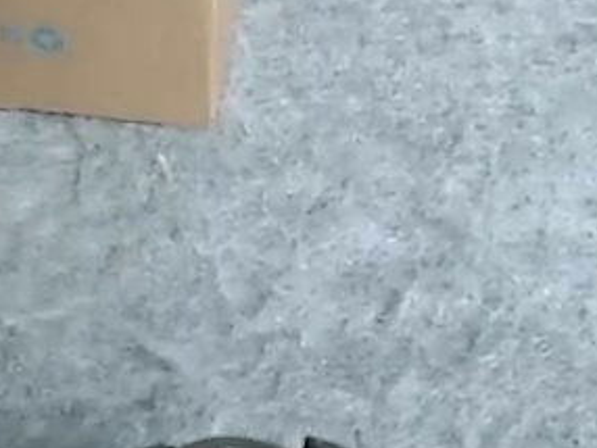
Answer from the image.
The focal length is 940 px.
Query: Measure how much further back the spot at pixel (5, 80) is relative to the spot at pixel (291, 376).
(A) 0.7 centimetres
(B) 6.9 centimetres
(C) 1.5 centimetres
(D) 3.3 centimetres
Result: (D) 3.3 centimetres
Query: The spot at pixel (276, 324) is how far from the spot at pixel (291, 376)? In cm, please.
Result: 1.3 centimetres
Query: Guess how far the spot at pixel (276, 324) is from the lens.
(A) 20.6 centimetres
(B) 5.0 centimetres
(C) 10.1 centimetres
Result: (A) 20.6 centimetres
Query: What is the distance between the camera and the spot at pixel (502, 311)?
(A) 126.1 centimetres
(B) 38.3 centimetres
(C) 69.5 centimetres
(D) 21.1 centimetres
Result: (D) 21.1 centimetres
Query: What's the distance from my viewpoint to the spot at pixel (295, 123)?
(A) 46.9 centimetres
(B) 24.3 centimetres
Result: (B) 24.3 centimetres
Query: i need the depth for the spot at pixel (406, 417)
(A) 30.7 centimetres
(B) 12.2 centimetres
(C) 19.4 centimetres
Result: (C) 19.4 centimetres
Query: Depth of the spot at pixel (236, 157) from the viewer?
(A) 23.5 centimetres
(B) 8.9 centimetres
(C) 14.4 centimetres
Result: (A) 23.5 centimetres
